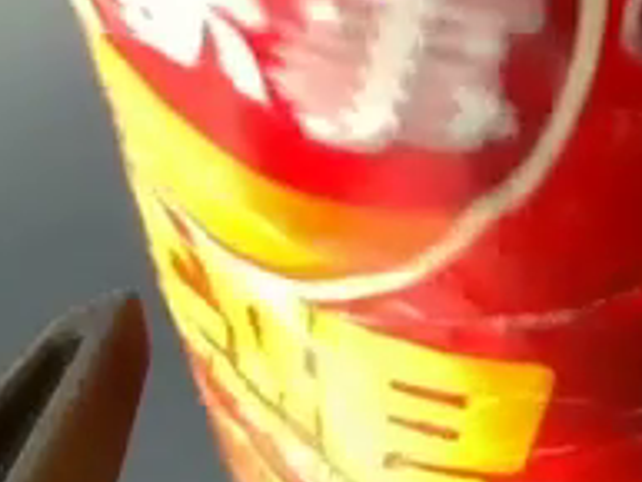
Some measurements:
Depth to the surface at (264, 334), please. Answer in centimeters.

8.9 cm

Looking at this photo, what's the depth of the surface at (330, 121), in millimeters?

66 mm

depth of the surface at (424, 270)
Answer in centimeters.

7.4 cm

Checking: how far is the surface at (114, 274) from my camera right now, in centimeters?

24.0 cm

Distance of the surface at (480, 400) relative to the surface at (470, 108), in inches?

1.2 in

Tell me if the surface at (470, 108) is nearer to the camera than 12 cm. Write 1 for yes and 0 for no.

1

